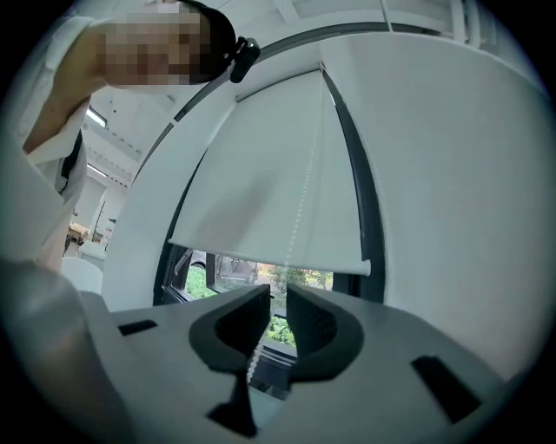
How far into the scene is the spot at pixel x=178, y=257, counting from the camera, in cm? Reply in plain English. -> The spot at pixel x=178, y=257 appears at a camera distance of 53.0 cm.
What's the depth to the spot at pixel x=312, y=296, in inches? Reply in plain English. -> The z-distance from the camera to the spot at pixel x=312, y=296 is 3.0 in.
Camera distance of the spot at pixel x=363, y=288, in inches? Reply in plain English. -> The spot at pixel x=363, y=288 lies at roughly 6.5 in from the camera.
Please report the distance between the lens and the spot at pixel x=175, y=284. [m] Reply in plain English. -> From where the picture was taken, the spot at pixel x=175, y=284 is about 0.494 m away.
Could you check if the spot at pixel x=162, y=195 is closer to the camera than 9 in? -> No.
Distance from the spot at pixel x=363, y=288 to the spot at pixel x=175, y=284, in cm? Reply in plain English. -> In the real scene, the spot at pixel x=175, y=284 and the spot at pixel x=363, y=288 are separated by 74.0 cm, point to point.
